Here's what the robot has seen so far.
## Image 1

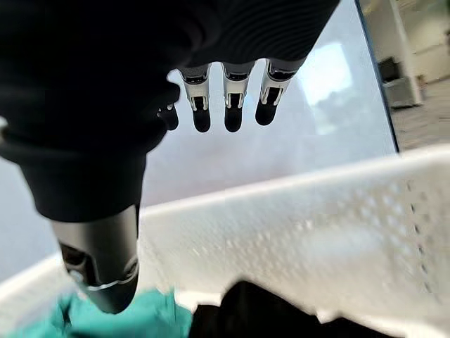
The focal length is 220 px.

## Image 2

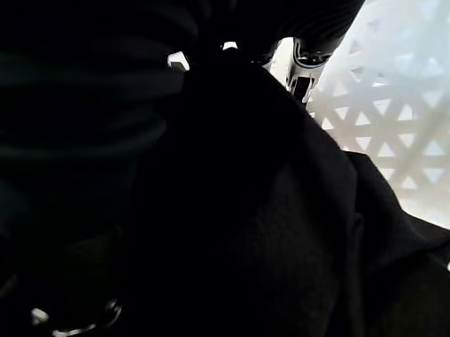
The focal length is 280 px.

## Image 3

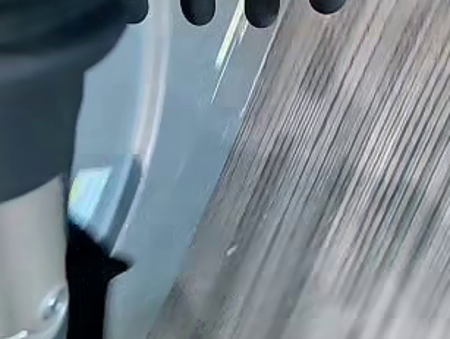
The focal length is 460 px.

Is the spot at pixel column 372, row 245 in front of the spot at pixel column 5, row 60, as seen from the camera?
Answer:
no
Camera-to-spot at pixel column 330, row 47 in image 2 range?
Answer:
9.3 cm
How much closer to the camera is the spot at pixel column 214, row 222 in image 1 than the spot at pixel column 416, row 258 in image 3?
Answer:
14.9 cm
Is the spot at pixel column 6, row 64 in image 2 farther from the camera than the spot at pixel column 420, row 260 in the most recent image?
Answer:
no
